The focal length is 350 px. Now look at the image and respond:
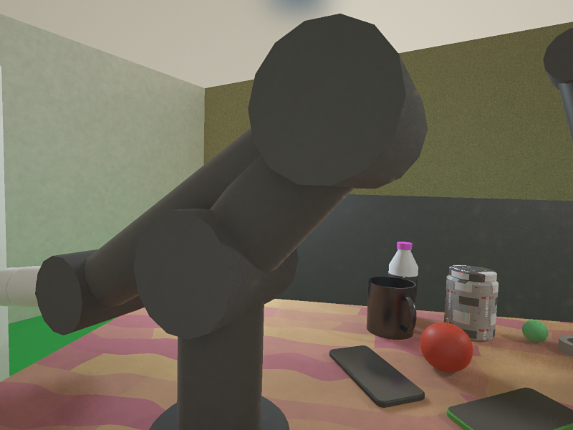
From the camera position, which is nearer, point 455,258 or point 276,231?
point 276,231

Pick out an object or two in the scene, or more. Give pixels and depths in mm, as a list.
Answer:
- phone (376, 376): 492 mm
- ball (535, 331): 630 mm
- jar (472, 301): 632 mm
- mug (391, 307): 635 mm

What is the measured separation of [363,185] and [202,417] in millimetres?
237

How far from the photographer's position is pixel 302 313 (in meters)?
0.760

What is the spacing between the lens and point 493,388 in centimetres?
48.4

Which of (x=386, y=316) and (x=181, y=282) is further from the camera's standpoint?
(x=386, y=316)

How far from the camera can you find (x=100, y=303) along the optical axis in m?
0.454

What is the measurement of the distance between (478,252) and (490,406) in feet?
2.303

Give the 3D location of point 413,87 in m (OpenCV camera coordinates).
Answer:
(0.087, -0.087, 0.238)

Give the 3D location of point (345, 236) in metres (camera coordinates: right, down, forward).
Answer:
(0.187, 0.069, 1.101)

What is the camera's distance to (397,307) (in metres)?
0.634

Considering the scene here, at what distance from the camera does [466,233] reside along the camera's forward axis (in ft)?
3.420

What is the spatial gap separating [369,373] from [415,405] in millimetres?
76

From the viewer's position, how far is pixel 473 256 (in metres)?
1.043

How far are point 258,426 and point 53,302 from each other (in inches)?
12.66

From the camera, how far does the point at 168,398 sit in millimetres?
441

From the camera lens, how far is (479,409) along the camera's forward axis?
0.423 meters
